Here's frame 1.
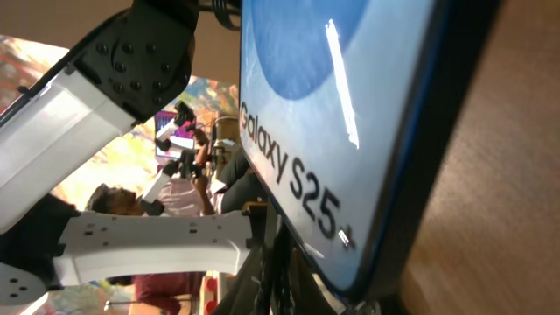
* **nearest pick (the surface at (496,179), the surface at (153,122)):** surface at (496,179)
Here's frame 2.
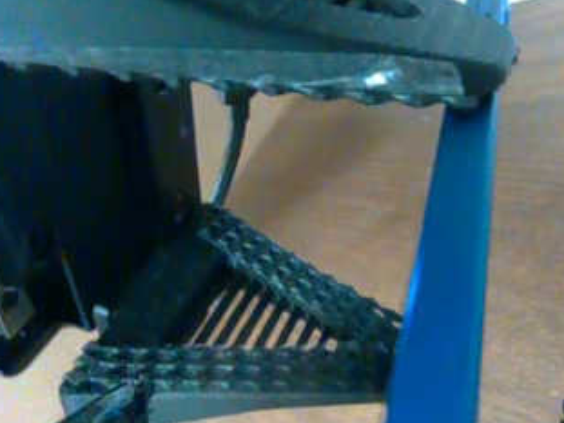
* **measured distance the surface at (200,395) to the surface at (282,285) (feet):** 0.1
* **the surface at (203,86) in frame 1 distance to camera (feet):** 8.2
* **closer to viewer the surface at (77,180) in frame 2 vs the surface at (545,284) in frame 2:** surface at (77,180) in frame 2
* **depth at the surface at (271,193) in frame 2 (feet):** 2.5
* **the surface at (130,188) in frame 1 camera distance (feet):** 9.4
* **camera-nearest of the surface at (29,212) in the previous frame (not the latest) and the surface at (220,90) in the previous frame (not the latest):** surface at (29,212) in the previous frame (not the latest)
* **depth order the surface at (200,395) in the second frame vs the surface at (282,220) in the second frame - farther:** surface at (282,220) in the second frame
